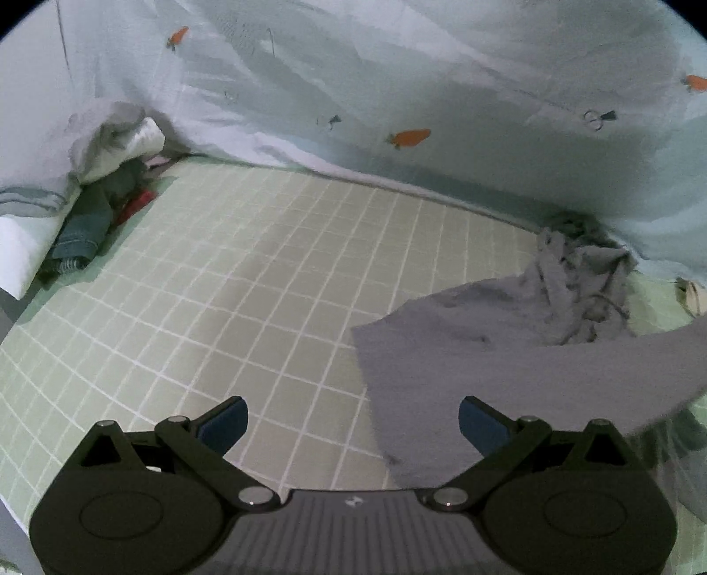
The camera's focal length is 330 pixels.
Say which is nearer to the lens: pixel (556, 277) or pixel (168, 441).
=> pixel (168, 441)
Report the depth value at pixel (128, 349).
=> 296 mm
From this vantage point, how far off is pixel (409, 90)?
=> 348 mm
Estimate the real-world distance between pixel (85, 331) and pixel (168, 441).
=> 354 mm
